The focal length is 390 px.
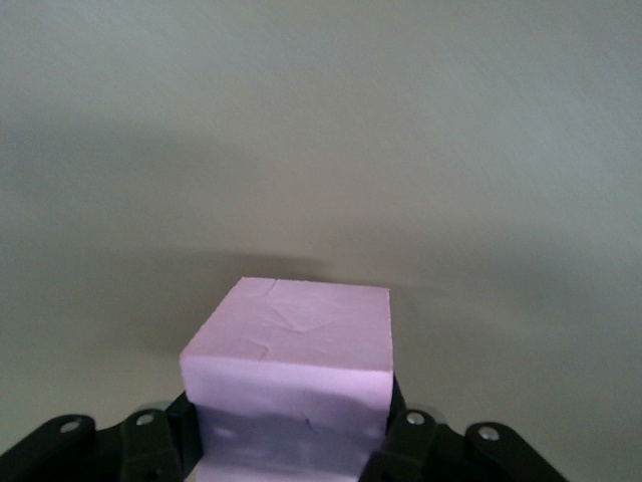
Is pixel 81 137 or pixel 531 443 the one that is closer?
pixel 81 137

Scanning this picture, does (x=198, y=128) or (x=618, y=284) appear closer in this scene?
(x=198, y=128)

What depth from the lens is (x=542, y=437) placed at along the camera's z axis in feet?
0.819

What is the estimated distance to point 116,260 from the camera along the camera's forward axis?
0.220m

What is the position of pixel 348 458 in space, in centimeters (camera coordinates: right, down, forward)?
(0.8, 6.8, 12.4)

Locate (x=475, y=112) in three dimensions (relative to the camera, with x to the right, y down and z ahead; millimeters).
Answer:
(77, -67, 196)

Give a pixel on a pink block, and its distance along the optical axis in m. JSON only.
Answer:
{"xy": [292, 372], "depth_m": 0.114}

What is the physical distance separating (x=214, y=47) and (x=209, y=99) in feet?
0.081

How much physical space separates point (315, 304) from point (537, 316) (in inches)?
5.98

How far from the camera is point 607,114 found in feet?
0.640

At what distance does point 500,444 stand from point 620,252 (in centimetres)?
17.2

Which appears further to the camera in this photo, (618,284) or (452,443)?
(618,284)

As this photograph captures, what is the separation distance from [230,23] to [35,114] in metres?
0.112

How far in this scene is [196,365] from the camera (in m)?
0.117

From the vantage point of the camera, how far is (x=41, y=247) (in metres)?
0.219

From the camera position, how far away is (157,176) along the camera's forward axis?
0.679 ft

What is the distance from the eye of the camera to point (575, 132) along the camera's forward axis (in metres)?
0.198

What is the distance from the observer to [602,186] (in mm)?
205
